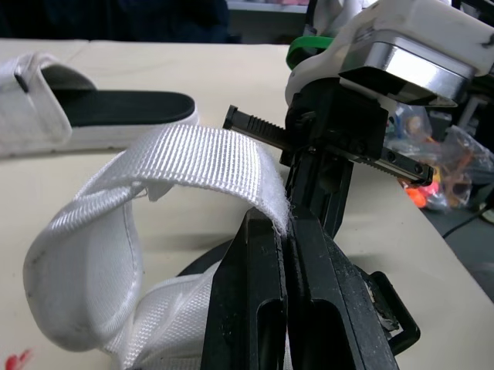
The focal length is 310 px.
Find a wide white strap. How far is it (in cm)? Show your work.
Position in the image: (35, 122)
Endpoints: (47, 55), (47, 148)
Apparent size = 148 - 55 = 93 px
Real size ≈ 7.7 cm
Distance = focal length · real size / apparent size = 310 · 7.7 / 93 = 25.7 cm
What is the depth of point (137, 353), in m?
0.11
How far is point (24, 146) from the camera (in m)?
0.26
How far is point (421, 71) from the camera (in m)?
0.11
